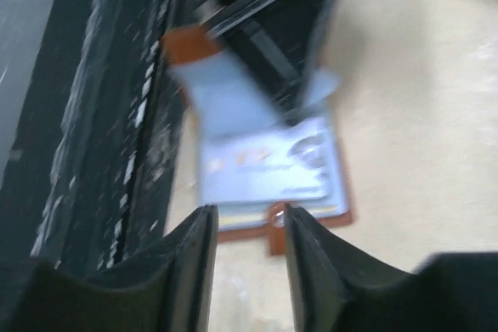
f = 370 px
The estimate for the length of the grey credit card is 0.096 metres.
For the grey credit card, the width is 0.050 metres.
